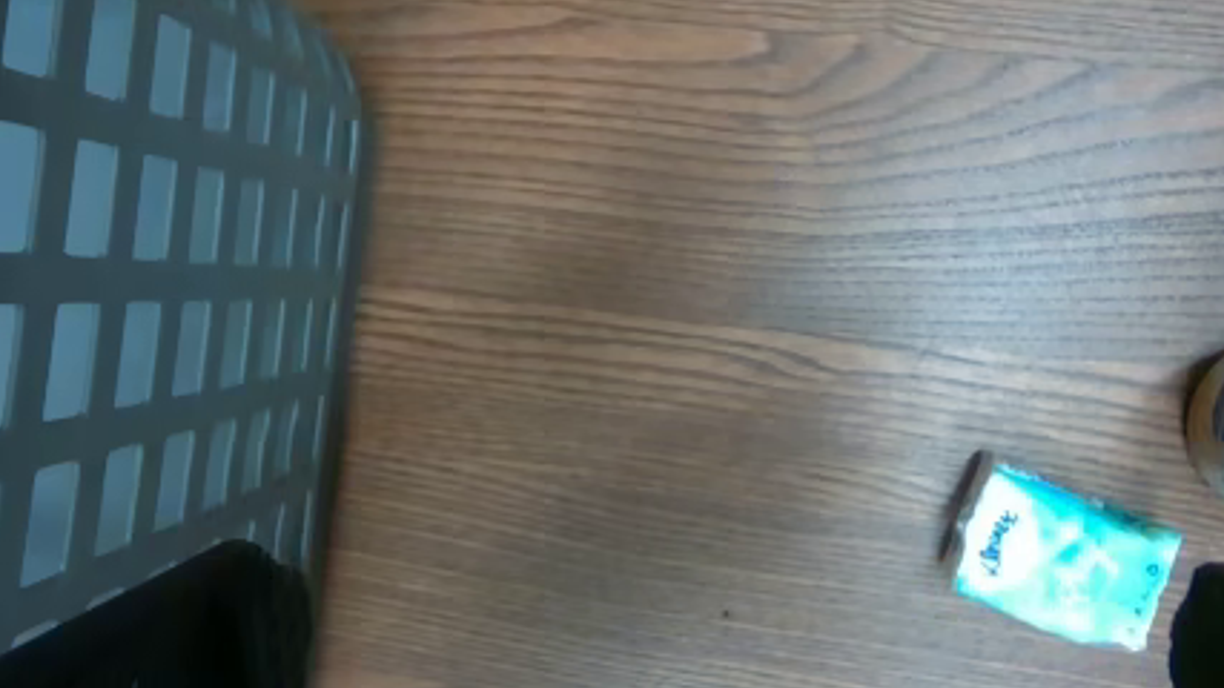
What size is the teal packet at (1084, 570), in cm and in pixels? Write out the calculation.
Physical size ≈ 7.7 cm
Opposite edges: (955, 516), (1156, 601)
Size in pixels = √((1156 − 955)² + (601 − 516)²) = 218 px
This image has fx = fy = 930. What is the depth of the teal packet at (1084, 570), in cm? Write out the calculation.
Distance = focal length × physical size / size in pixels = 930 × 7.7 / 218 = 32.8 cm
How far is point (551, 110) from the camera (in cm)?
39.2
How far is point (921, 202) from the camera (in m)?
0.378
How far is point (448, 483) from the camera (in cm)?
39.1
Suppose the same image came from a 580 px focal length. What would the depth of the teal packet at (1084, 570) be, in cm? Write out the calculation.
Distance = focal length × physical size / size in pixels = 580 × 7.7 / 218 = 20.5 cm
